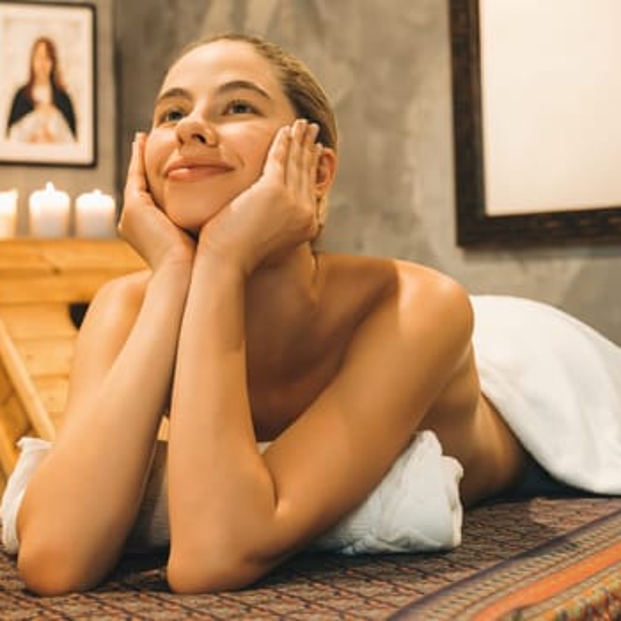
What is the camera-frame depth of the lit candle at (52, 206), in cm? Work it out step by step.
Edge pixels: (49, 182), (49, 238)
Real size parallel to the image plane: about 15.9 cm
Size in pixels = 238 - 182 = 56 px
Focal length: about 1100 px
Distance = focal length * real size / size in pixels = 1100 * 15.9 / 56 = 312.3 cm
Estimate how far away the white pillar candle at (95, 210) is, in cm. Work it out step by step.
Edge pixels: (95, 189), (95, 238)
Real size parallel to the image plane: about 14.5 cm
Size in pixels = 238 - 189 = 49 px
Distance = focal length * real size / size in pixels = 1100 * 14.5 / 49 = 325.5 cm
